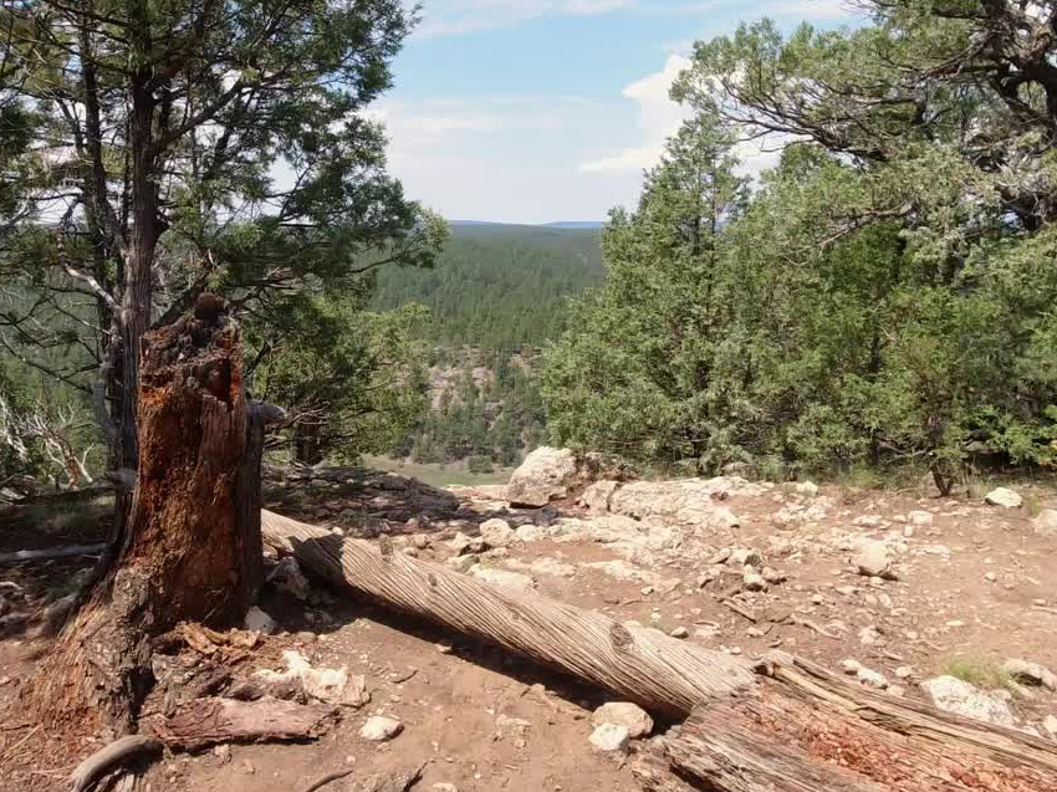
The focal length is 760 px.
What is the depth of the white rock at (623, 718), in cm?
359.8
